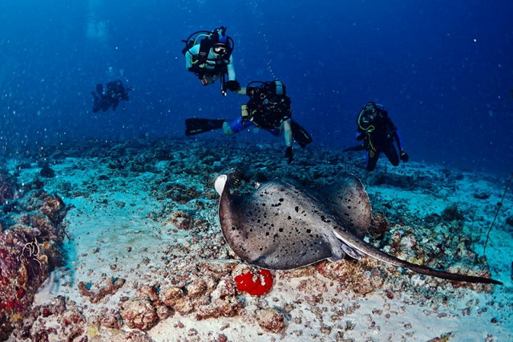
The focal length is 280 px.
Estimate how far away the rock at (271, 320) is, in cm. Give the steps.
Endpoints: (256, 320), (285, 320)
Actual size ~ 31.1 cm
Size in the image = 285 - 256 = 29 px
Distance from the camera = focal length * actual size / size in the image = 280 * 31.1 / 29 = 300.3 cm
